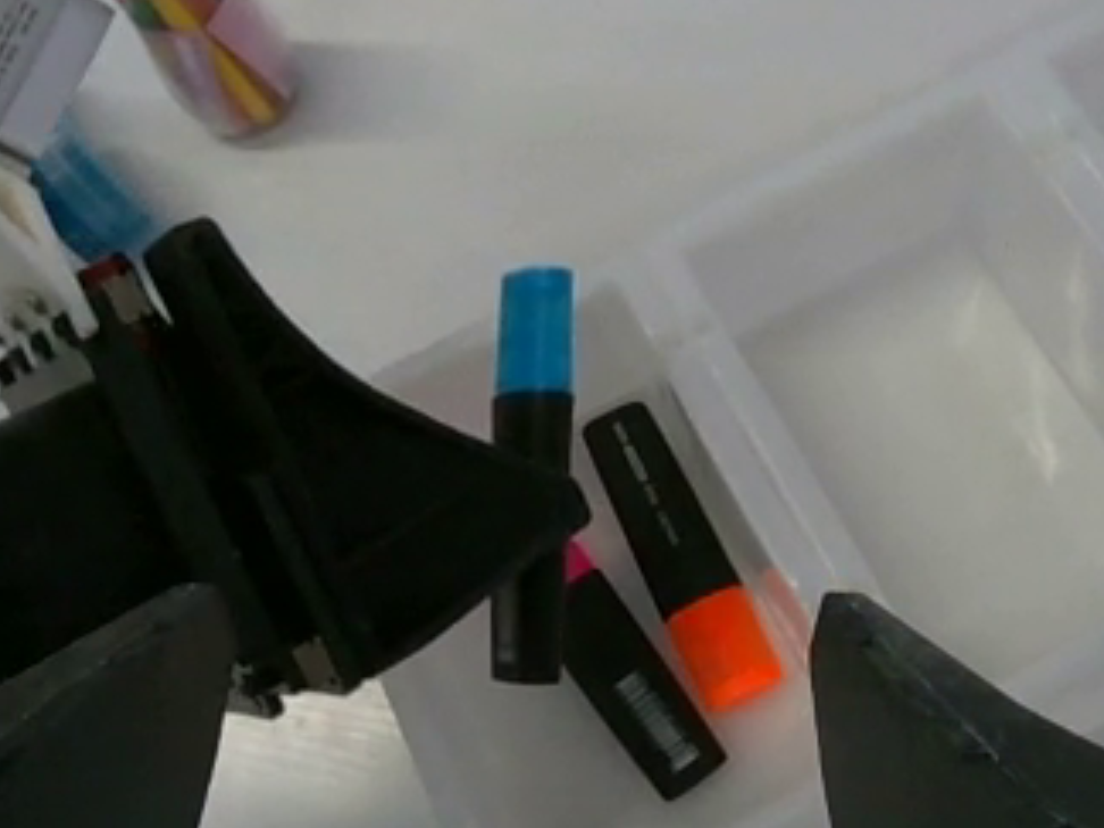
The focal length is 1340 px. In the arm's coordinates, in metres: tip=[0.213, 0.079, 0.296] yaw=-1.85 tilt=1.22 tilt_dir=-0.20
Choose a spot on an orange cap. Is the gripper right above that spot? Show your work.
Orange cap: at (727, 655)
Spot straight below the gripper: (728, 819)
Error right in the image ≈ 0.002 m
Error up in the image ≈ 0.047 m
Image right, in the arm's axes = (cos(yaw), sin(yaw)) = (cos(-1.85), sin(-1.85)) = (-0.276, -0.961)
Image up, in the arm's axes = (-sin(yaw), cos(yaw)) = (0.961, -0.276)
Move = error right × image right + error up × image up = 0.002 × (-0.276, -0.961) + 0.047 × (0.961, -0.276) = (0.045, -0.015) m
Target = tip + move = (0.213, 0.079) + (0.045, -0.015) = (0.258, 0.064) m
Length of the move = √(0.045² + (-0.015)²) = 0.047 m
Lined up (within 0.02 m)? 0.047 ≥ 0.02, so no
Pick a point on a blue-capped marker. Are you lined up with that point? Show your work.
Blue-capped marker: at (529, 410)
Spot straight below the gripper: (728, 819)
Error right in the image ≈ -0.032 m
Error up in the image ≈ 0.083 m
Image right, in the arm's axes = (cos(yaw), sin(yaw)) = (cos(-1.85), sin(-1.85)) = (-0.276, -0.961)
Image up, in the arm's axes = (-sin(yaw), cos(yaw)) = (0.961, -0.276)
Move = error right × image right + error up × image up = -0.032 × (-0.276, -0.961) + 0.083 × (0.961, -0.276) = (0.089, 0.008) m
Target = tip + move = (0.213, 0.079) + (0.089, 0.008) = (0.302, 0.087) m
Length of the move = √(0.089² + 0.008²) = 0.089 m
Lined up (within 0.02 m)? 0.089 ≥ 0.02, so no
